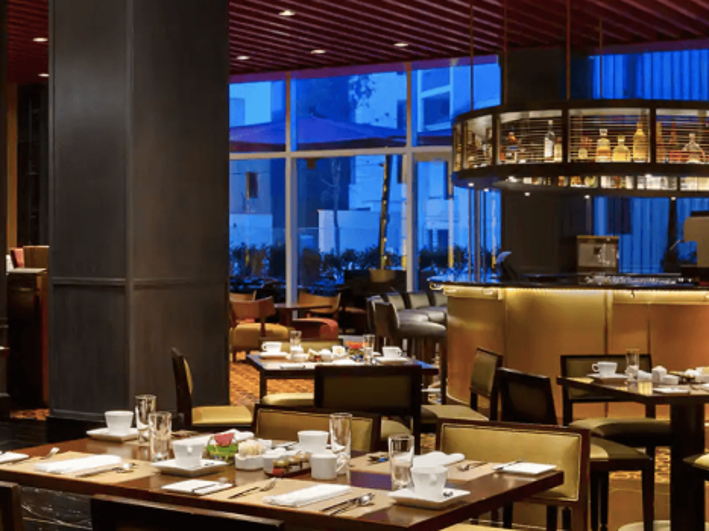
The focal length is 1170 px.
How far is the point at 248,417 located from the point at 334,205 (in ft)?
32.5

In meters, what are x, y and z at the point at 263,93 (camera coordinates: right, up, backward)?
(-1.28, 2.44, -16.68)

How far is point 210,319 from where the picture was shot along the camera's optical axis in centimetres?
912

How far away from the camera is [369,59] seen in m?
14.7

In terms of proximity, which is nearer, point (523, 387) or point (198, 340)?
point (523, 387)

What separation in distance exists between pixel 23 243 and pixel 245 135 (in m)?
3.40

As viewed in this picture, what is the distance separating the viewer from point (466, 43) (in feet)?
44.2

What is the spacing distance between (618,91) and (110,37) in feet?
23.5

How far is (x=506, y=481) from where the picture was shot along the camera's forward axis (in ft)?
11.4

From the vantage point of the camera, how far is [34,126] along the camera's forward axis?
16.6 m

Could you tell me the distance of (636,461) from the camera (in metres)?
5.13

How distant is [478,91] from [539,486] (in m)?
11.9

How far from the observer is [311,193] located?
53.8 feet

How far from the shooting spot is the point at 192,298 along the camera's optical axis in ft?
29.4

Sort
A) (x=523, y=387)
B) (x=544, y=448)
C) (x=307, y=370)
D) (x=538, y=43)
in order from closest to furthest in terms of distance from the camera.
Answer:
(x=544, y=448) → (x=523, y=387) → (x=307, y=370) → (x=538, y=43)

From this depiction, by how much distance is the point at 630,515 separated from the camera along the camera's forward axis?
6.08 m

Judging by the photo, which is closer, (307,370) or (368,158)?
(307,370)

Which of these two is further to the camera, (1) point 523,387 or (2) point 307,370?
(2) point 307,370

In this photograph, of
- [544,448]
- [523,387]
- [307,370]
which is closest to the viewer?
[544,448]

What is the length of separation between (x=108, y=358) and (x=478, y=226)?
23.6 ft

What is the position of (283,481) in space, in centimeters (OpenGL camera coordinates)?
(-21, -63, -344)

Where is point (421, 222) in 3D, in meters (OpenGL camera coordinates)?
(0.89, 0.58, -15.63)

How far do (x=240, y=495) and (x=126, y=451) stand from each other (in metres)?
0.86
